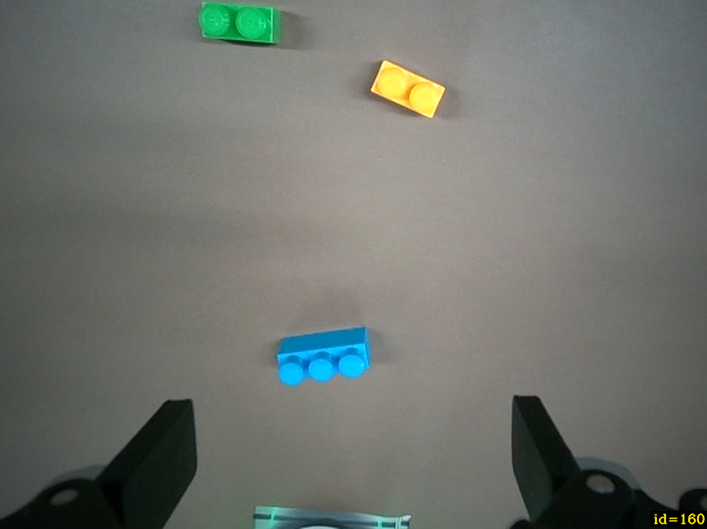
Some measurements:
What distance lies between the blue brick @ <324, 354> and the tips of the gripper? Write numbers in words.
Four hundred eight millimetres
